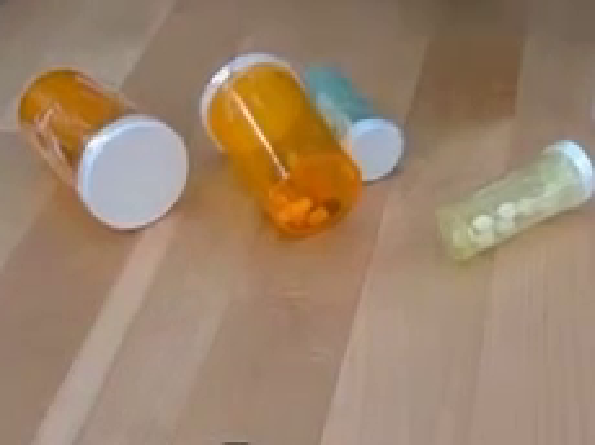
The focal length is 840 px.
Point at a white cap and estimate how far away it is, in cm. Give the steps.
Pixel: (130, 169)
Edge pixels: (91, 212), (171, 132)
Apparent span = √((171 − 91)² + (212 − 132)²) = 113 px
Actual span ≈ 4.4 cm
Depth = focal length × actual span ÷ apparent span = 840 × 4.4 ÷ 113 = 32.7 cm
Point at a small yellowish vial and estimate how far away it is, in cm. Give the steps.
Pixel: (544, 190)
Edge pixels: (442, 237), (590, 163)
Apparent span = √((590 − 442)² + (237 − 163)²) = 165 px
Actual span ≈ 6.6 cm
Depth = focal length × actual span ÷ apparent span = 840 × 6.6 ÷ 165 = 33.6 cm
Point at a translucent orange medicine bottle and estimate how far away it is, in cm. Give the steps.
Pixel: (262, 120)
Edge pixels: (226, 67), (335, 221)
Apparent span = √((335 − 226)² + (221 − 67)²) = 189 px
Actual span ≈ 7.7 cm
Depth = focal length × actual span ÷ apparent span = 840 × 7.7 ÷ 189 = 34.2 cm
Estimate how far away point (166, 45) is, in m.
0.429
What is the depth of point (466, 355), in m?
0.300
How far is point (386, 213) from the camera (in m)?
0.347
